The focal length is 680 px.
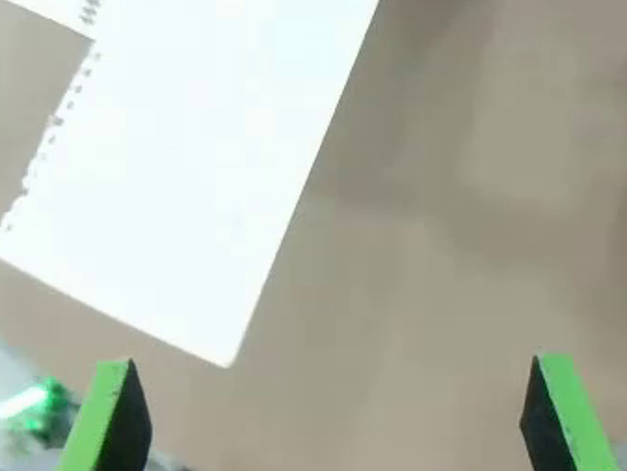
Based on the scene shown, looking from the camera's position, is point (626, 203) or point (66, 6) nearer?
point (626, 203)

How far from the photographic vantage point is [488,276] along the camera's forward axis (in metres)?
0.430

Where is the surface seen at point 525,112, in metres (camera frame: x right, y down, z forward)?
(0.134, -0.078, 0.410)

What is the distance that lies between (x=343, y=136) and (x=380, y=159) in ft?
0.109

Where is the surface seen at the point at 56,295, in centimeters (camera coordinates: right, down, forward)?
(-26.0, 6.1, 64.8)

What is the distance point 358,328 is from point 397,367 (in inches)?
1.57

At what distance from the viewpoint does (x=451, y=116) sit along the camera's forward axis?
0.435 meters

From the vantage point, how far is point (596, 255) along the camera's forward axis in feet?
1.293

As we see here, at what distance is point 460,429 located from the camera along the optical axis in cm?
44.8

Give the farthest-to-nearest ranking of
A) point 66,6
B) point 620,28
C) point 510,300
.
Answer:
point 66,6 > point 510,300 > point 620,28

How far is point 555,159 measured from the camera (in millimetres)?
403

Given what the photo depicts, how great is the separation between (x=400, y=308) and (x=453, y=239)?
0.062 metres

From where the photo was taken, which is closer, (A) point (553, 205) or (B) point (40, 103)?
(A) point (553, 205)

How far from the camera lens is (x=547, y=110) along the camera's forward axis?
40.3 cm

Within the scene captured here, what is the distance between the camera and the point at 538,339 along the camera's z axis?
0.417m

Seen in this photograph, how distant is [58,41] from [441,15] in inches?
15.41

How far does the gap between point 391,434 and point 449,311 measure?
104mm

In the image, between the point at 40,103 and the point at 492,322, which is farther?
the point at 40,103

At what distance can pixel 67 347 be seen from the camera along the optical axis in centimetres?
64.8

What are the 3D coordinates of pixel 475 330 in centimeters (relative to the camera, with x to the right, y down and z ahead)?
(10.7, 6.4, 43.8)

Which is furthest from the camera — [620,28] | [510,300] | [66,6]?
[66,6]

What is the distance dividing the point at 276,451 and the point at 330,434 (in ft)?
0.182

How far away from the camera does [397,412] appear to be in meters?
0.471
